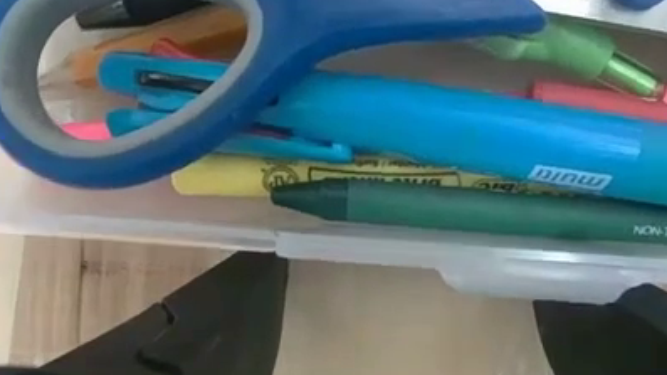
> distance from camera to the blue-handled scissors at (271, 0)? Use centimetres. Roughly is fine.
Approximately 7 centimeters.
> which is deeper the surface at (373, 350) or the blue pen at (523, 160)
The surface at (373, 350).
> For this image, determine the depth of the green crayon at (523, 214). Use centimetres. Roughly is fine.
Approximately 8 centimeters.
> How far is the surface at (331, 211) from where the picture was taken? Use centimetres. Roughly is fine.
Approximately 8 centimeters.
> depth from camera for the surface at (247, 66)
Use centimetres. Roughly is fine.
Approximately 7 centimeters.
